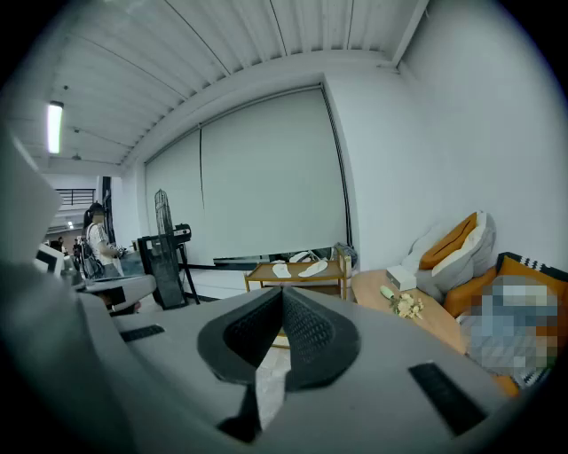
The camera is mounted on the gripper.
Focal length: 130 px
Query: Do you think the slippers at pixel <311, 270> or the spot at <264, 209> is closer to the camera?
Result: Going with the slippers at pixel <311, 270>.
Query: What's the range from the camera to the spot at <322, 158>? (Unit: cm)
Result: It's 129.3cm away.
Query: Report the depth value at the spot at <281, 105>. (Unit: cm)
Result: I'd say 126.8cm.
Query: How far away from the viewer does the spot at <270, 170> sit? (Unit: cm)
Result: I'd estimate 140.2cm.
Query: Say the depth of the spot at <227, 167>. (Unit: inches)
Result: That's 58.4in.
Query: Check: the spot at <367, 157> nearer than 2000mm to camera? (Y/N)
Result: Y.
